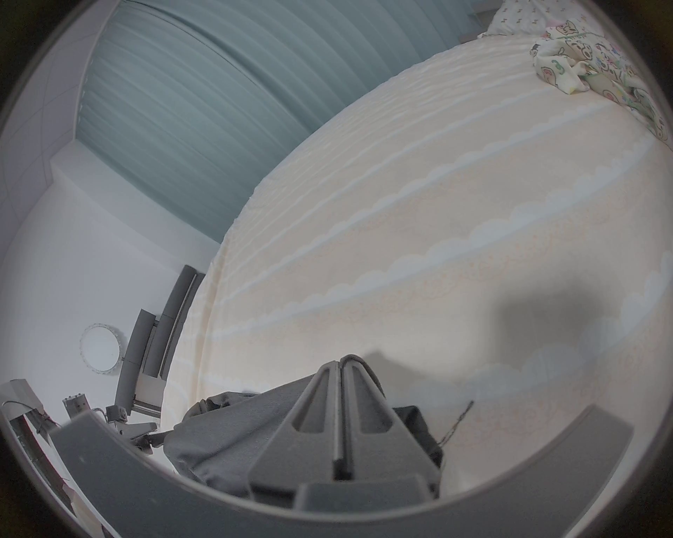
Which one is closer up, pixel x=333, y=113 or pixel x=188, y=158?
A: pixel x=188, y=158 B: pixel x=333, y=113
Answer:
B
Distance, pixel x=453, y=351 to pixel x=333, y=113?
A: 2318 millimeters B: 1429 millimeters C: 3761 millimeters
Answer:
B
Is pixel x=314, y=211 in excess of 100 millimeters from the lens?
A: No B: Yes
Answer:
B
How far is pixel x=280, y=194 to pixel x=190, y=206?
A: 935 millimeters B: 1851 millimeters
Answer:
B
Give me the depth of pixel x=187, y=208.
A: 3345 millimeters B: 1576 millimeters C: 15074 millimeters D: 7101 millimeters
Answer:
B
